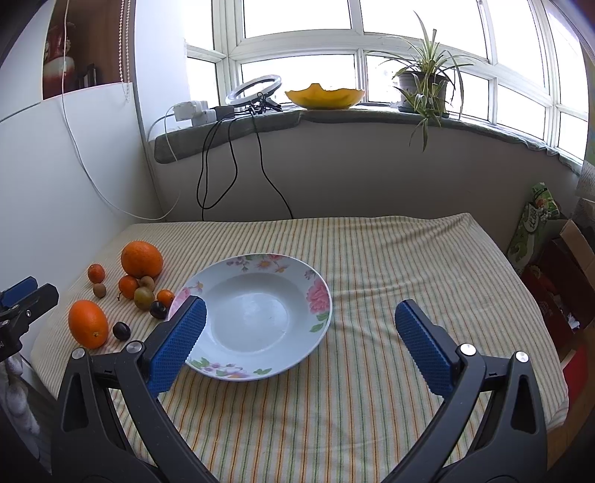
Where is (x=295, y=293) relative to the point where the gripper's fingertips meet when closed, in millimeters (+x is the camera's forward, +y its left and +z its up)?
(126, 5, -31)

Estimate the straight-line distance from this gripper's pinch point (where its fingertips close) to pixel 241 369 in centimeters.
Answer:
10.1

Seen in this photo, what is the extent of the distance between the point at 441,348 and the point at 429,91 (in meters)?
0.455

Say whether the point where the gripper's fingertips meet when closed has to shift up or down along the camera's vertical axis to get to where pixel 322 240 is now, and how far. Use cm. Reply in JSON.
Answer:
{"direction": "up", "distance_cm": 2.6}

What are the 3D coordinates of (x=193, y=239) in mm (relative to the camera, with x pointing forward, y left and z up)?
(396, 197, -9)

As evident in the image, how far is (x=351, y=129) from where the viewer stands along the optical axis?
0.454 meters

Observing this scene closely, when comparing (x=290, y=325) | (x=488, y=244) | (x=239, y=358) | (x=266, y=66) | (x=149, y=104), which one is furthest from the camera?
(x=266, y=66)

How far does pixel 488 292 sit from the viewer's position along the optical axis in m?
0.222

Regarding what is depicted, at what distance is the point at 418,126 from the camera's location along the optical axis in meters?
0.425

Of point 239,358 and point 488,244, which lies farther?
point 488,244

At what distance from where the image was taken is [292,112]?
0.454m

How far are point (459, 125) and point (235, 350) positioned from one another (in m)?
0.614

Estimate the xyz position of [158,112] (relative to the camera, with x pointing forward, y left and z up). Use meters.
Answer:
(0.539, 0.438, 0.380)

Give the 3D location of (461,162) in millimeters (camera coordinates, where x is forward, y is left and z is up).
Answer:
(446, -405, 180)

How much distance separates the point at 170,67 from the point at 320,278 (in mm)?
832

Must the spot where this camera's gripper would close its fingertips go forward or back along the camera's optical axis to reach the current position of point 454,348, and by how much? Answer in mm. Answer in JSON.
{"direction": "back", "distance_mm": 68}

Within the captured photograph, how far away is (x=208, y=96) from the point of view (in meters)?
0.943

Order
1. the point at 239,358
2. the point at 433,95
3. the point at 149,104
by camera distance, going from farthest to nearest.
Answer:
the point at 149,104 > the point at 433,95 > the point at 239,358

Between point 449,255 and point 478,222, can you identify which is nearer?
point 449,255

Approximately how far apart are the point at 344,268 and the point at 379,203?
29.3cm

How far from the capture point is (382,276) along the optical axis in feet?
0.936

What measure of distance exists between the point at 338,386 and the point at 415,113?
55.5 cm

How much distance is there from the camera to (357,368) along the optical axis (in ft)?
0.599

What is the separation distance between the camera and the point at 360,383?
16.9cm

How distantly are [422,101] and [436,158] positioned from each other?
0.180 m

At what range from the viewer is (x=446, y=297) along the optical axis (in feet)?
0.779

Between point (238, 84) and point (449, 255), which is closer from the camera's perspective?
point (449, 255)
